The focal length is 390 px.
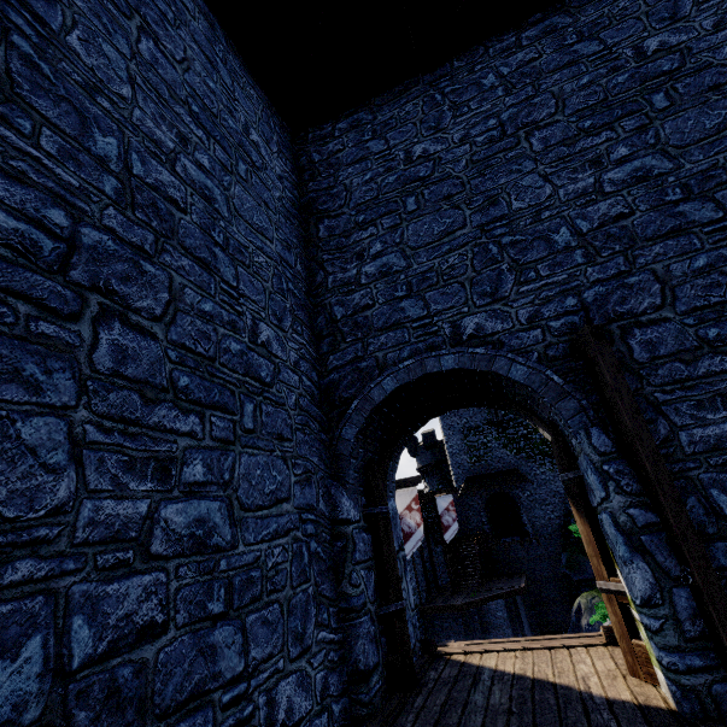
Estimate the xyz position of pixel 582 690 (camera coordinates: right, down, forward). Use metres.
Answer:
(2.25, 3.35, 4.00)

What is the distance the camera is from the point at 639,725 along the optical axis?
325cm

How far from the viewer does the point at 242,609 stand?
10.1 feet

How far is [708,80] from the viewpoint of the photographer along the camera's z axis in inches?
200

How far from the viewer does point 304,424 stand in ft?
16.1

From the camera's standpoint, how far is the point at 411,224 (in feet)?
20.0

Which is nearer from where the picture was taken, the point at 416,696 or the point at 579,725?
the point at 579,725

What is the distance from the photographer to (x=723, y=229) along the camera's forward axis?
4426 mm

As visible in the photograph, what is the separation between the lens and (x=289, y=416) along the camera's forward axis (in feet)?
15.2

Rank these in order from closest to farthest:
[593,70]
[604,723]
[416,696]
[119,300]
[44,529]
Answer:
[44,529]
[119,300]
[604,723]
[416,696]
[593,70]

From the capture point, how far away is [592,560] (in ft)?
14.8

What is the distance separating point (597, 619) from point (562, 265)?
10.7m

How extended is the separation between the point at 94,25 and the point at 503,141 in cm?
526

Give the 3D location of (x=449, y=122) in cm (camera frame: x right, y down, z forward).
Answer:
(145, -410, 653)

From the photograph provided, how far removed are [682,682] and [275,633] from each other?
135 inches

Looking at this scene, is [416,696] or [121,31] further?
[416,696]

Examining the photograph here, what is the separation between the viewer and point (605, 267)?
478 cm

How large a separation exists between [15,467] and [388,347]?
14.1ft

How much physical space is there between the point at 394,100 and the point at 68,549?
816 cm

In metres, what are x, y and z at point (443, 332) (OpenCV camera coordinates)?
(1.09, -0.43, 5.30)

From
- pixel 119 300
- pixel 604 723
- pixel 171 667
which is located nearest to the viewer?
pixel 171 667

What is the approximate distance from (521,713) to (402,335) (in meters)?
4.27
